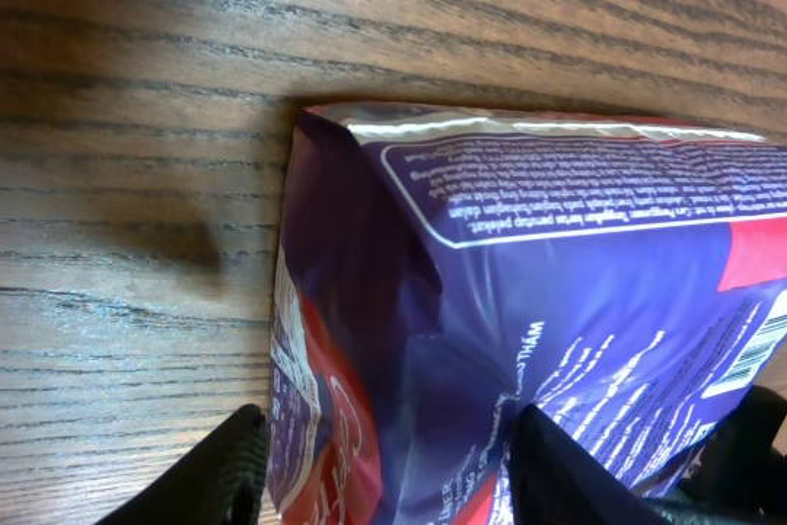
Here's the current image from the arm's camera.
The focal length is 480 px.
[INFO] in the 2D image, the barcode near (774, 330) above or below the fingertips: above
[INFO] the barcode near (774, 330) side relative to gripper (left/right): right
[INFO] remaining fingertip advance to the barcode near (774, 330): 0.020 m
